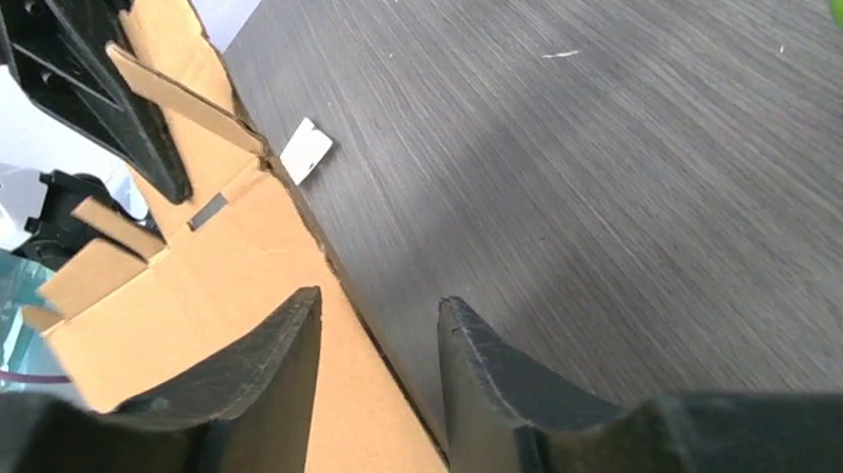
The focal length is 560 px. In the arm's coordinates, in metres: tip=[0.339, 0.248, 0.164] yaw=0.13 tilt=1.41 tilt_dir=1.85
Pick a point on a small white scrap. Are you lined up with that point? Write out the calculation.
Small white scrap: at (307, 147)
Where the gripper would land if it went straight down: (601, 389)
Gap right in the image ≈ -0.215 m
Gap up in the image ≈ 0.229 m
Image right, in the arm's axes = (cos(yaw), sin(yaw)) = (cos(0.13), sin(0.13)) = (0.992, 0.130)
Image up, in the arm's axes = (-sin(yaw), cos(yaw)) = (-0.130, 0.992)
Move = gap right × image right + gap up × image up = -0.215 × (0.992, 0.130) + 0.229 × (-0.130, 0.992) = (-0.243, 0.199) m
Goal = tip + move = (0.339, 0.248) + (-0.243, 0.199) = (0.096, 0.447) m
Distance to move = √((-0.243)² + 0.199²) = 0.314 m
Lined up (within 0.02 m)? 0.314 ≥ 0.02, so no
